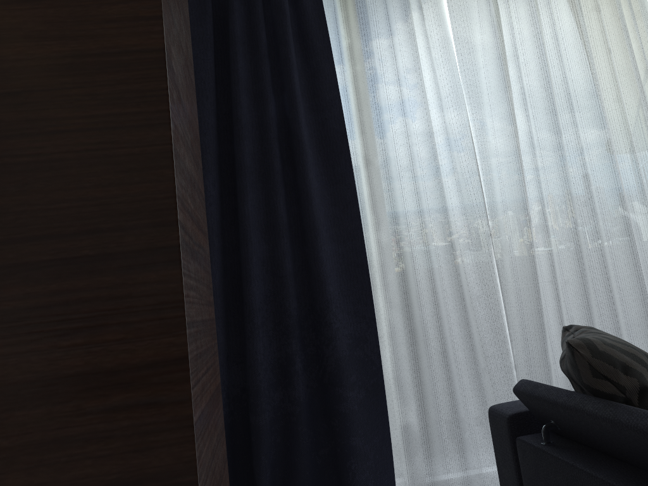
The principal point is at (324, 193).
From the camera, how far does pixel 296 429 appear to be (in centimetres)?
223

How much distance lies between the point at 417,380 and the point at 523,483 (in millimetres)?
706

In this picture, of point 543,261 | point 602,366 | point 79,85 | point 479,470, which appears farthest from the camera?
point 543,261

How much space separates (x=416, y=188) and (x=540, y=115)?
29.6 inches

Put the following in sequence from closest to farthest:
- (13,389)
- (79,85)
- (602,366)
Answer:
(13,389), (79,85), (602,366)

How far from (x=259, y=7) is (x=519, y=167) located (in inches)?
55.3

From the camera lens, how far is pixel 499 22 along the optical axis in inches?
108

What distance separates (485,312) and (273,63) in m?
1.48

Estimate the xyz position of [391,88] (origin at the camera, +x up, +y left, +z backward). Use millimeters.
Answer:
(500, -323, -2683)

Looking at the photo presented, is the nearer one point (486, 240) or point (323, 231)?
point (323, 231)

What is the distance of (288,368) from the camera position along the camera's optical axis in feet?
7.46

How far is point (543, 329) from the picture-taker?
245 centimetres

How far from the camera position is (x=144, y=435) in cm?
68

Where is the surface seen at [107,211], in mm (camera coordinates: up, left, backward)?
(-23, 283, -729)

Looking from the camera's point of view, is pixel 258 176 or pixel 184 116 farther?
pixel 258 176

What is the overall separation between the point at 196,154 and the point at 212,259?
1248 millimetres

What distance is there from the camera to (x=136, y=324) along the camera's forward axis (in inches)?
27.7

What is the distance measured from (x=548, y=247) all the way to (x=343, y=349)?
1064 mm

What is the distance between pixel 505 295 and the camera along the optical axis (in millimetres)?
2508

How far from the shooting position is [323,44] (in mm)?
2596

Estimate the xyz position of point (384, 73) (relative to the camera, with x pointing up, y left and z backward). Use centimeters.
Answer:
(58, -29, -272)

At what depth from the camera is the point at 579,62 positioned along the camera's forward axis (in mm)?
2790

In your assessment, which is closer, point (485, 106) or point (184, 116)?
point (184, 116)
